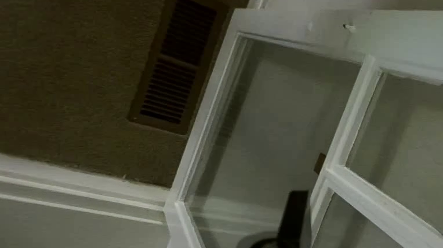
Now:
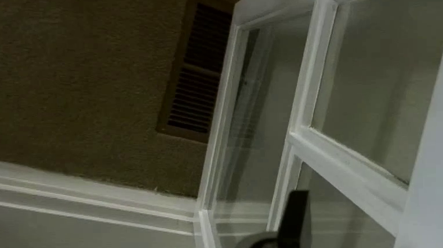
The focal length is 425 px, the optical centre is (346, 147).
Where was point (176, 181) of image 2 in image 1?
[145, 169]
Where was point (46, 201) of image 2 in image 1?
[13, 188]
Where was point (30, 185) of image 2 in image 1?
out of view
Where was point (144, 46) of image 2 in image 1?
[120, 35]
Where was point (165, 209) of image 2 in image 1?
[134, 198]
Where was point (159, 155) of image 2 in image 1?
[130, 144]
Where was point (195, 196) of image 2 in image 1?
[166, 186]
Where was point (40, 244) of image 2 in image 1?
[6, 231]
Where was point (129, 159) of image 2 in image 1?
[98, 146]
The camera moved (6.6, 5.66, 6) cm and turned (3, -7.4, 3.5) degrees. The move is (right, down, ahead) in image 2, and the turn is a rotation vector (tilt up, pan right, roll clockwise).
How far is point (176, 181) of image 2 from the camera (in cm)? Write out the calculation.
Same point in image 1: (145, 169)
Lens distortion: small
With the camera's turn undone = (145, 169) rotated by (-3, 7.4, -3.5) degrees = (210, 200)
Parallax in x = 210 − 176 = 34 px
Pixels from centre = 210 − 346 = -136 px
Depth = (focal length × move right − pixels from centre × move ahead) / parallax = (425 × 6.6 − (-136) × 6) / 34 = (2805 − (-816)) / 34 = 3621 / 34 = 106.5 cm
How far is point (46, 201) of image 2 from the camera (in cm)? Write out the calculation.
Same point in image 1: (13, 188)
Lens distortion: small
With the camera's turn undone = (13, 188) rotated by (-3, 7.4, -3.5) degrees = (95, 223)
Parallax in x = 95 − 46 = 49 px
Pixels from centre = 95 − 346 = -251 px
Depth = (focal length × move right − pixels from centre × move ahead) / parallax = (425 × 6.6 − (-251) × 6) / 49 = (2805 − (-1506)) / 49 = 4311 / 49 = 88.0 cm
